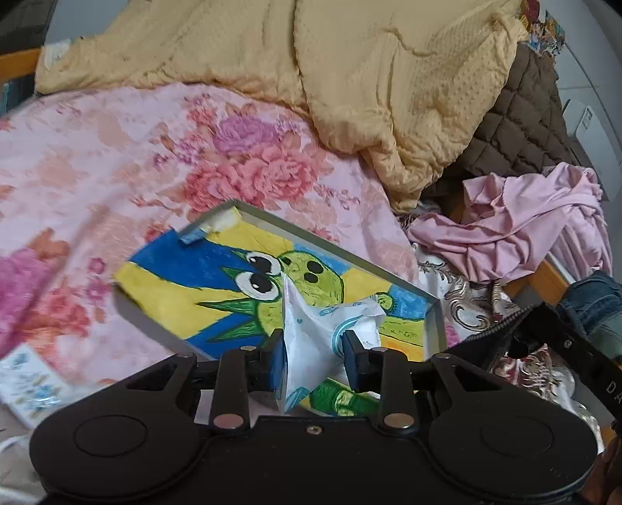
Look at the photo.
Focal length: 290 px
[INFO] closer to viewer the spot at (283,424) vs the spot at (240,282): The spot at (283,424).
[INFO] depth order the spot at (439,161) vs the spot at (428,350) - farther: The spot at (439,161).
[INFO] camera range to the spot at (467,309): 0.406 m.
